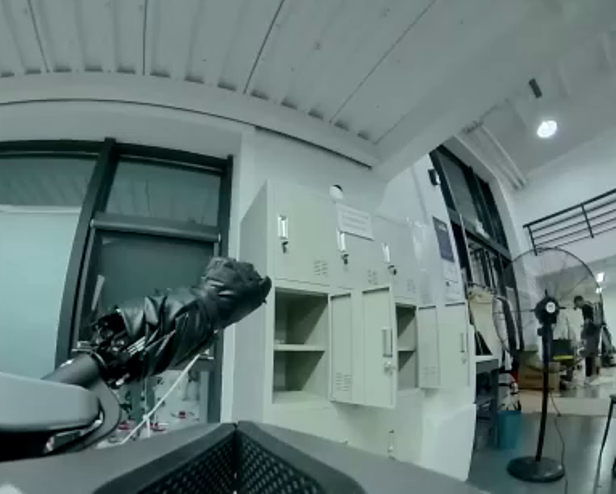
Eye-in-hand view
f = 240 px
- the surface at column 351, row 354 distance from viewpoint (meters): 0.848
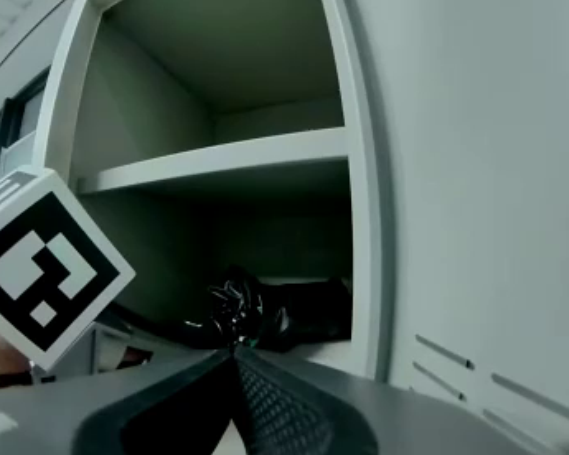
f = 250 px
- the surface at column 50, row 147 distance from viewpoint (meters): 0.154
